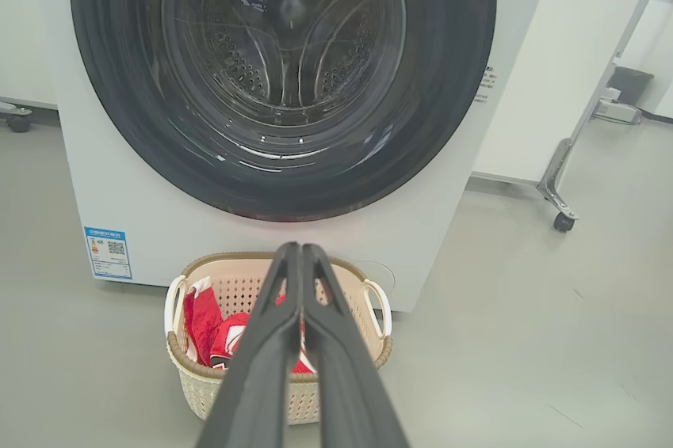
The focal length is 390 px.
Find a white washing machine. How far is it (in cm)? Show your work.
Pixel: (284, 42)
Opposite edges: (59, 110), (493, 110)
Size in pixels = 493 - 59 = 434 px
Actual size: about 60.8 cm
Depth = focal length * actual size / size in pixels = 390 * 60.8 / 434 = 54.6 cm
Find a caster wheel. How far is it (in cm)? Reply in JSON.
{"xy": [17, 121], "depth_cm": 105.8}
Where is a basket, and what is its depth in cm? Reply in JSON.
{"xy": [235, 270], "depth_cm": 62.5}
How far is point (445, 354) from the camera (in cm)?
66.0
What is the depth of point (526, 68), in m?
1.084
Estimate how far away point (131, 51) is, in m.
0.497
